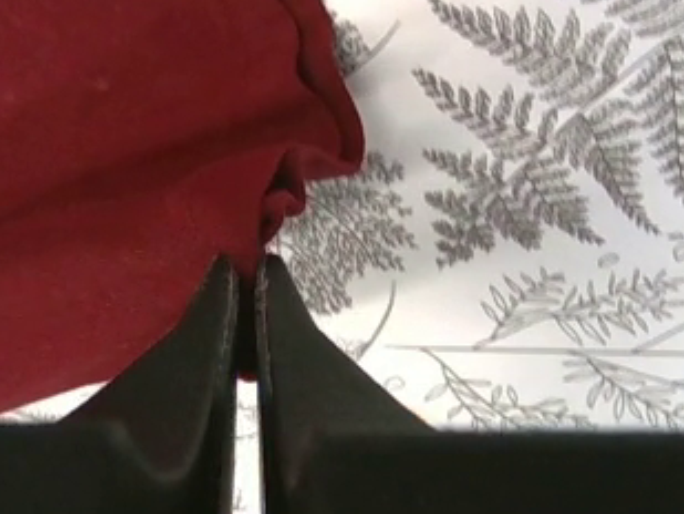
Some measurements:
The spot at pixel (153, 116) is less than 10 cm from camera, true?
Options: Yes | No
No
what is the distance from camera to the spot at pixel (532, 426) minus the distance to the spot at pixel (649, 264)
Options: 8.1 cm | 5.2 cm | 3.4 cm
3.4 cm
Please tell me whether the spot at pixel (60, 145) or the spot at pixel (547, 29) is farther from the camera.
Options: the spot at pixel (547, 29) | the spot at pixel (60, 145)
the spot at pixel (60, 145)
Camera-to-spot at pixel (284, 78) range?
Options: 10.4 cm | 41.7 cm | 20.8 cm
20.8 cm
